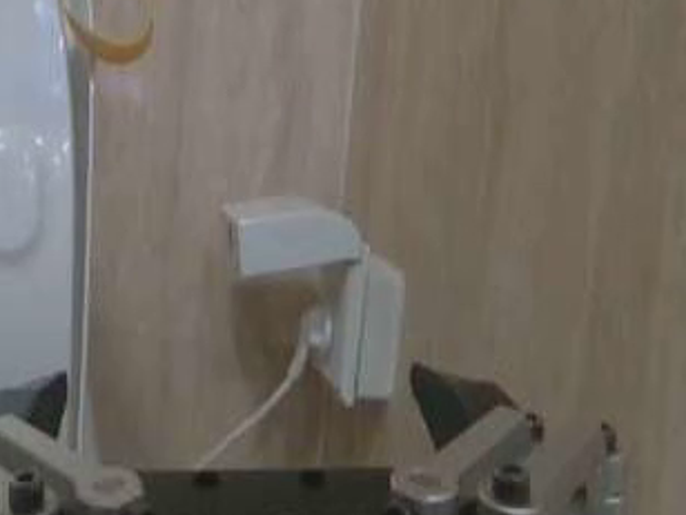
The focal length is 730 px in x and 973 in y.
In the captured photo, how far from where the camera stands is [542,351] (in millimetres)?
534

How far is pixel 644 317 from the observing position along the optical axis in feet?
1.496

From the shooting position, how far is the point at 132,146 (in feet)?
2.219

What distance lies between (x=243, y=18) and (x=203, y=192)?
14.0 centimetres

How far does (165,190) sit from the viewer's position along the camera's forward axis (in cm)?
69.0

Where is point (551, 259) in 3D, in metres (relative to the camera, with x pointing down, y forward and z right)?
(-0.001, 0.532, 0.141)

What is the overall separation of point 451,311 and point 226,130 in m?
0.253

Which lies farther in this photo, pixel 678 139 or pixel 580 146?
pixel 580 146

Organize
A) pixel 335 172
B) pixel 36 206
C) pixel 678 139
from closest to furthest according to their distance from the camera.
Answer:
pixel 36 206 → pixel 678 139 → pixel 335 172

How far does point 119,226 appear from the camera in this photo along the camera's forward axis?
2.214 feet

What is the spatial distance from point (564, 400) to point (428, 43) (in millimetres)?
304

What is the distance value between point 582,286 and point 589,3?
0.144 metres

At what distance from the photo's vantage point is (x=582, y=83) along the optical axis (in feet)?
1.687

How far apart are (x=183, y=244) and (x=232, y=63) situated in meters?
0.146

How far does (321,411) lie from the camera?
73.8 cm

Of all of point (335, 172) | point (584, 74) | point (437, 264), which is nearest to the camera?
point (584, 74)

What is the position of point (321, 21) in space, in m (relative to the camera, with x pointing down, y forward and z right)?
(-0.186, 0.747, -0.024)

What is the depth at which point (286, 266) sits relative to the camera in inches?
25.51

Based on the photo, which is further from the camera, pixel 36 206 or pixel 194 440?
pixel 194 440

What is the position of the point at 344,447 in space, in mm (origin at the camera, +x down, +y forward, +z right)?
(142, 751, -3)

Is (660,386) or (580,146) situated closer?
(660,386)

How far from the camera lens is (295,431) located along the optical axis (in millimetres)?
738

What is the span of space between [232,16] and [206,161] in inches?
4.52
